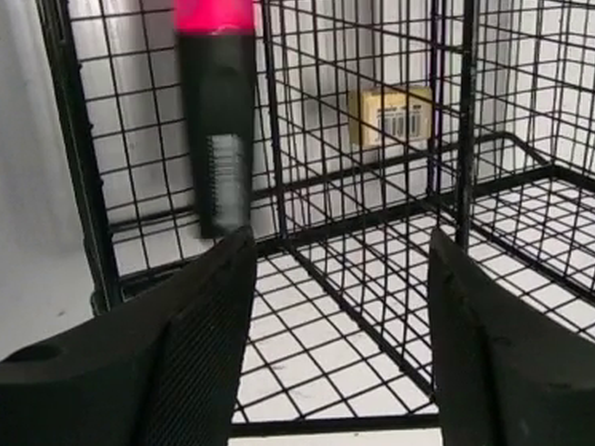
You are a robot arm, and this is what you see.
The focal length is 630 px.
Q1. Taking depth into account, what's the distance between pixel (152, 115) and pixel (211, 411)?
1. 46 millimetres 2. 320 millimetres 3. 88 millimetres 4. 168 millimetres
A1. 4

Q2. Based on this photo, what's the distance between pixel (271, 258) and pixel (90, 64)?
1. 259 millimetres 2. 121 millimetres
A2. 2

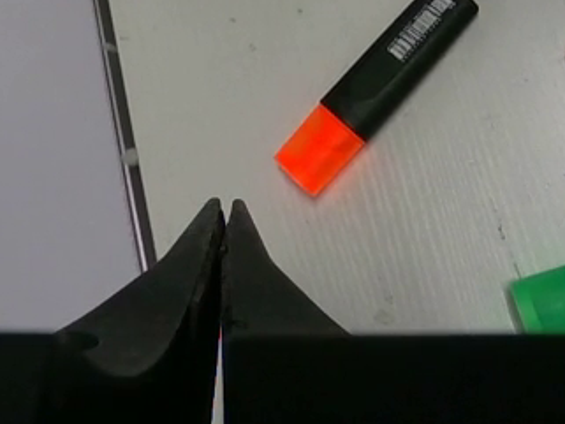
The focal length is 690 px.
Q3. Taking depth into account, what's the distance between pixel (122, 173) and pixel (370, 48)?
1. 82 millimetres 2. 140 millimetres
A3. 2

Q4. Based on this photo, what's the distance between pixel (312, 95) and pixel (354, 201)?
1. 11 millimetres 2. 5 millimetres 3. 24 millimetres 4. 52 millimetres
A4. 4

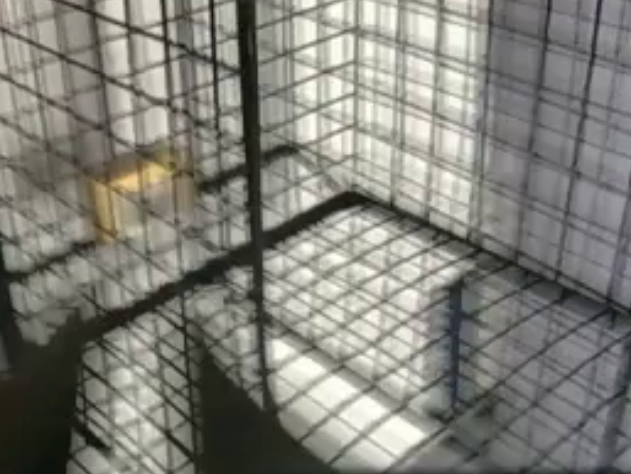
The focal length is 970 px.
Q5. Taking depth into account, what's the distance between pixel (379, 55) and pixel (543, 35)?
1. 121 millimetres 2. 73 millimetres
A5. 1

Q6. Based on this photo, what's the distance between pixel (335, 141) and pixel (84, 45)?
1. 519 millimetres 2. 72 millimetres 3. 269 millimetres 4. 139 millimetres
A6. 4

